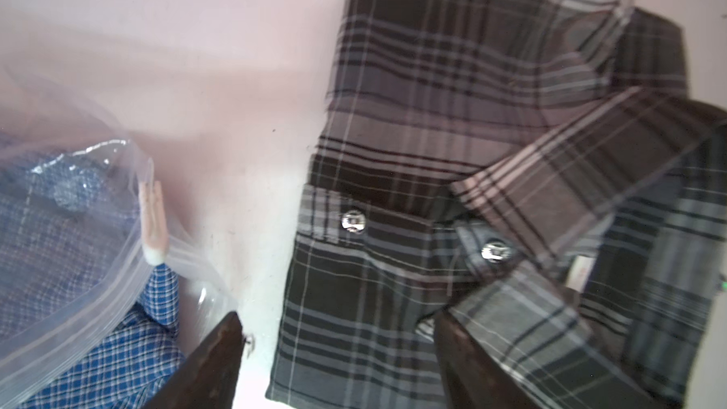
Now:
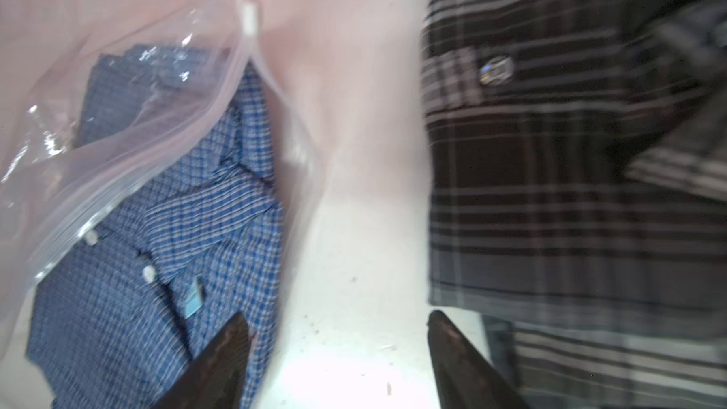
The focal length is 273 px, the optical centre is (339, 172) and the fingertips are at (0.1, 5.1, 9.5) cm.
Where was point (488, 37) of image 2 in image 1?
[355, 189]
